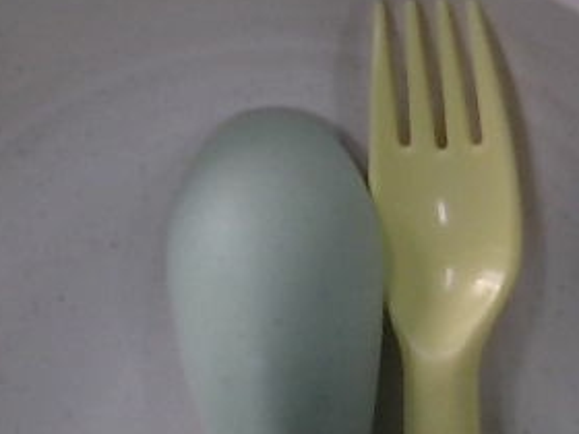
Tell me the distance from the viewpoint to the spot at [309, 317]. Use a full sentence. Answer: In this image, the depth of the spot at [309, 317] is roughly 15.5 cm.
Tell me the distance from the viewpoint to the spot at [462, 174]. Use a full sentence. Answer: In this image, the depth of the spot at [462, 174] is roughly 15.5 cm.
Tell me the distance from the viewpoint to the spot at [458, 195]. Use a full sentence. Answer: In this image, the depth of the spot at [458, 195] is roughly 15.5 cm.
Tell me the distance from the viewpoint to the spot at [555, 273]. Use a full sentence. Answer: In this image, the depth of the spot at [555, 273] is roughly 15.9 cm.
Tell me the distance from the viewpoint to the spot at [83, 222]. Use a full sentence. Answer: In this image, the depth of the spot at [83, 222] is roughly 17.4 cm.
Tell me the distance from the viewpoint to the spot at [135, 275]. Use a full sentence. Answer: In this image, the depth of the spot at [135, 275] is roughly 17.5 cm.
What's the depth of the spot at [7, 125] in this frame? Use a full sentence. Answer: Relative to the camera, the spot at [7, 125] sits at a depth of 16.8 cm.
